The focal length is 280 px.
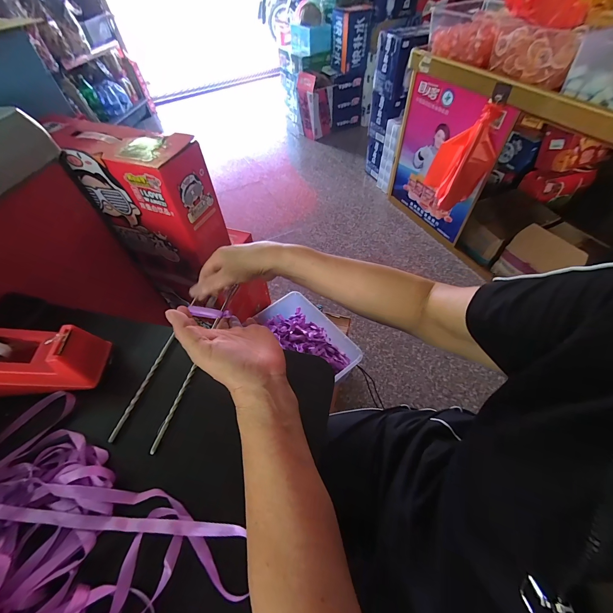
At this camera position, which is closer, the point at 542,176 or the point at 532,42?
the point at 532,42

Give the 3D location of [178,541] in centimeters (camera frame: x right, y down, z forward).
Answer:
(-11.0, 20.1, 23.9)

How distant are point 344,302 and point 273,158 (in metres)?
2.417

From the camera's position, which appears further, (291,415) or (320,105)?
(320,105)

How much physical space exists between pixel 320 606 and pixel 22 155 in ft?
2.174

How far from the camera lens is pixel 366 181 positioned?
2.102m

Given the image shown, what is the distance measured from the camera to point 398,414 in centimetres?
51.6

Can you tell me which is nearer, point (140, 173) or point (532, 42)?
point (140, 173)

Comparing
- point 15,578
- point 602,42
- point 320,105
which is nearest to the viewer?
point 15,578

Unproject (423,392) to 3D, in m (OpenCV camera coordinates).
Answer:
(0.453, 0.336, 1.085)

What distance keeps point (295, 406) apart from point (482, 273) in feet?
5.126

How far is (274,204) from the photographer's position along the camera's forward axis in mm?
1937

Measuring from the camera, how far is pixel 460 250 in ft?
5.056

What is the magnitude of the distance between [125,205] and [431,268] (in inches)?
55.44

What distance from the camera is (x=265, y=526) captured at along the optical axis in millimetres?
205

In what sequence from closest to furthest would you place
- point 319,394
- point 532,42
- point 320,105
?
point 319,394, point 532,42, point 320,105

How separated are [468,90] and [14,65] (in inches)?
56.98

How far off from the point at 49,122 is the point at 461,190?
1474 mm

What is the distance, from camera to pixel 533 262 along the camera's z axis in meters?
1.284

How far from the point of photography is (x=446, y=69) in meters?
1.225

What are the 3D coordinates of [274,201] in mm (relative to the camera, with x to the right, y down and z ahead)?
(-221, -738, 1954)

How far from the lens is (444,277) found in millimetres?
1465

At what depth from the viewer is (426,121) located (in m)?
1.417
